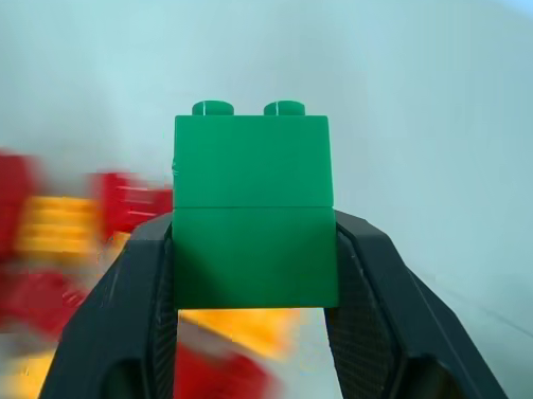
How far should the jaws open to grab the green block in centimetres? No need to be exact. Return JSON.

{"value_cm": 2}

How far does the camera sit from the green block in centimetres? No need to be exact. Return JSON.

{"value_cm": 8}

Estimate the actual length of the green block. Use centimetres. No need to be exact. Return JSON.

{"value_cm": 3}

